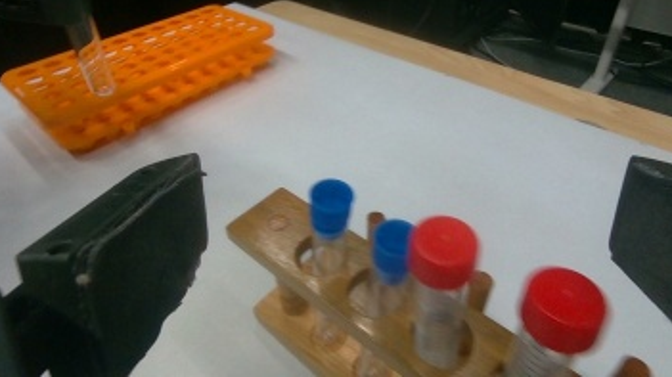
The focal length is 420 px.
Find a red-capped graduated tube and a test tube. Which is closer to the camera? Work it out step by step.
Red-capped graduated tube: pixel (443, 257), depth ≈ 11.7 cm
Test tube: pixel (79, 27), depth ≈ 23.3 cm
Comparison: 11.7 < 23.3
Closer: red-capped graduated tube
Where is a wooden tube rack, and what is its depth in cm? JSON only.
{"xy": [270, 230], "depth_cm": 18.7}
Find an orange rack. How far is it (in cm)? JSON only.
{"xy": [184, 56], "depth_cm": 42.0}
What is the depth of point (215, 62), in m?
0.428
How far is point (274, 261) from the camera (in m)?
0.174
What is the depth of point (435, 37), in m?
1.713
